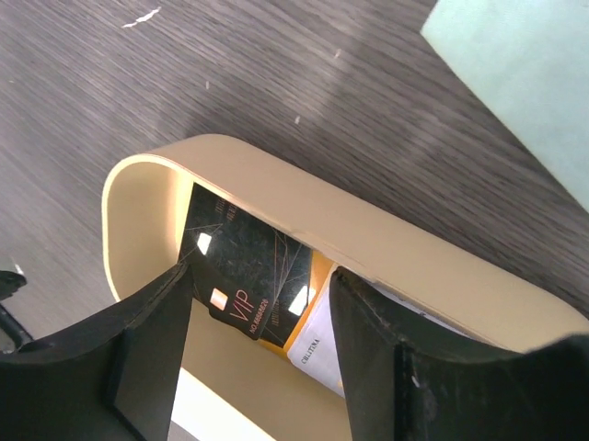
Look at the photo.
What is the depth value of the point at (239, 219)? About 0.166m from the camera.
The point at (356, 277) vs the point at (258, 274), which is nearer the lens? I'd say the point at (356, 277).
Is it the case that the point at (295, 66) lies farther from the camera than the point at (329, 341)? no
I need to know if the point at (274, 292) is closer than 0.08m to the camera. no
I'd like the distance from the camera to the point at (357, 195). Close to 0.148m.
If you measured straight from the point at (329, 341) to the point at (258, 274) with a ruler, what would you get? I'd say 0.042m.
